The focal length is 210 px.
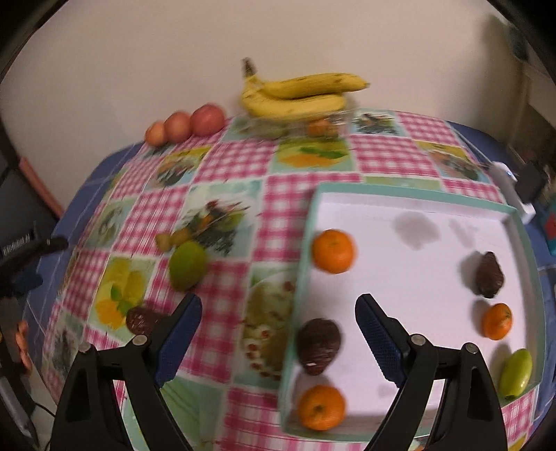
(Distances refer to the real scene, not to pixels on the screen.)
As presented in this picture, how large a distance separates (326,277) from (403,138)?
297mm

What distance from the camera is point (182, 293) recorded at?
0.686 ft

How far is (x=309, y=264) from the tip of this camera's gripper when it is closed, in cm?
6.2

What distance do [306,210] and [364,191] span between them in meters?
0.069

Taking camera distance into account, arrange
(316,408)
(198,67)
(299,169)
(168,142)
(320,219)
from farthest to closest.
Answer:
(168,142) > (198,67) > (299,169) > (320,219) > (316,408)

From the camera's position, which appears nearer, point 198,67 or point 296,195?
point 296,195

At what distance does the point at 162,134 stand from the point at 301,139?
341 millimetres

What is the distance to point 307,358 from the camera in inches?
5.18

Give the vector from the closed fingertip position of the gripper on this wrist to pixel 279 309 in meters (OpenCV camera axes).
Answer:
(0.001, 0.028, 0.055)

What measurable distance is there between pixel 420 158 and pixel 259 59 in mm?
365

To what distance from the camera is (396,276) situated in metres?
0.174

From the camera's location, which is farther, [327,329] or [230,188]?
[230,188]

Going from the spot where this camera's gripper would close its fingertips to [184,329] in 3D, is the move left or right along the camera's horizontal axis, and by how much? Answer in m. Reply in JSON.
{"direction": "left", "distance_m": 0.044}

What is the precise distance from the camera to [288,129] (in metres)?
0.310

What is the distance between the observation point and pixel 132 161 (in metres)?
0.433

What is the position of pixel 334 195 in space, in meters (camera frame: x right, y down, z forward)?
(0.063, -0.047, 0.223)

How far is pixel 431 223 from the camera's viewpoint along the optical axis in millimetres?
194

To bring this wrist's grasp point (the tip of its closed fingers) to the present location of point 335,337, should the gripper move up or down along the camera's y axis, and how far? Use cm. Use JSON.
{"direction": "down", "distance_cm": 3.3}

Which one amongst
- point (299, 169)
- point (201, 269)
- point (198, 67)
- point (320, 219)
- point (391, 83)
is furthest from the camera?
point (198, 67)

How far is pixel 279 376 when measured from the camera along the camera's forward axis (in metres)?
0.150

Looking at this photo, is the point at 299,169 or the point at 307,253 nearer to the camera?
the point at 307,253

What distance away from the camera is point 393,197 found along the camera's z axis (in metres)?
0.207

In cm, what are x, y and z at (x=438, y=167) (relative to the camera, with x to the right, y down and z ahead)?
(23.7, -10.5, 23.5)

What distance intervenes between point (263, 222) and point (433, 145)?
0.336 m

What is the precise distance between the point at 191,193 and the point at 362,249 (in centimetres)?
24.5

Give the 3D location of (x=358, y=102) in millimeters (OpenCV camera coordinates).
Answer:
(175, -294, 369)

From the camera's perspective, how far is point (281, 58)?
320 millimetres
